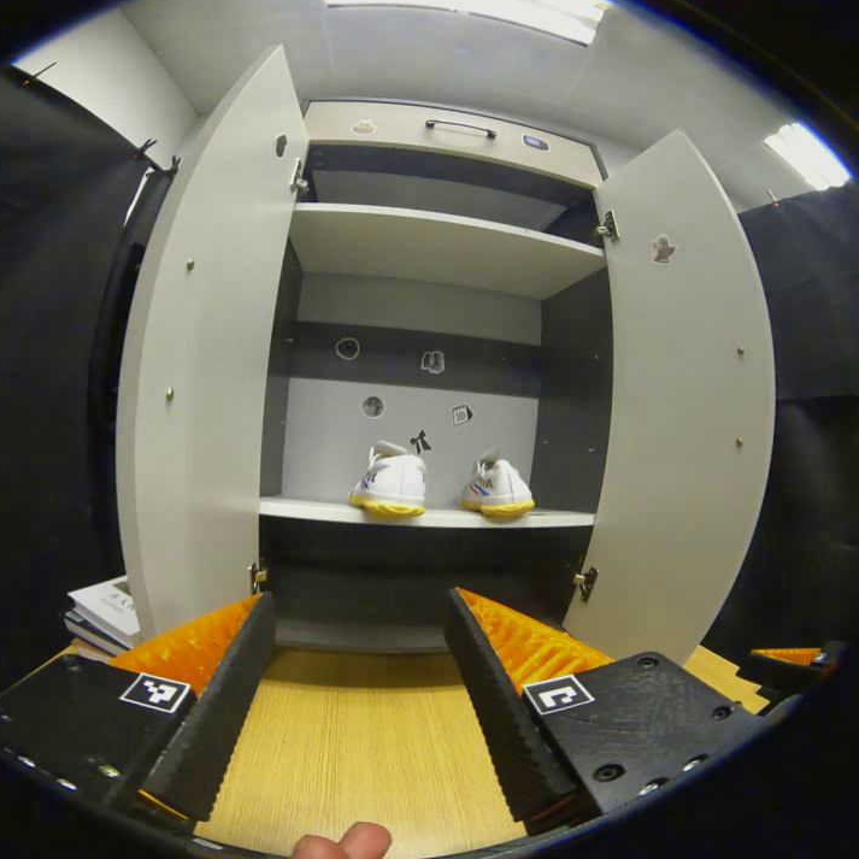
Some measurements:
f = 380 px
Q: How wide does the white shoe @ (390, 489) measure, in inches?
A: roughly 2.5 inches
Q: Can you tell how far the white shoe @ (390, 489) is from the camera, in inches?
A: roughly 14.4 inches
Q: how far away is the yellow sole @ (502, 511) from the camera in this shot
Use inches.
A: roughly 15.7 inches
